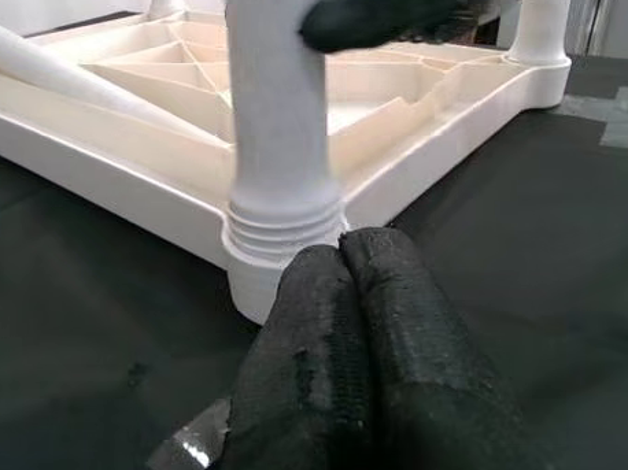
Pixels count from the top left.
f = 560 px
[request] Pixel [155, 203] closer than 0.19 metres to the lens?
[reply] No
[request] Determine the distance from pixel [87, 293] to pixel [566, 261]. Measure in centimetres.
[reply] 23.2 centimetres
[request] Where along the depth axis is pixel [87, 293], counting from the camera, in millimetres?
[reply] 258 millimetres
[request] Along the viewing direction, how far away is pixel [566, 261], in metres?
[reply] 0.281 metres
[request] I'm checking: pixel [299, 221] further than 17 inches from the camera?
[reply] No
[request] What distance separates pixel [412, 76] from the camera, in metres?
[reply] 0.447 metres
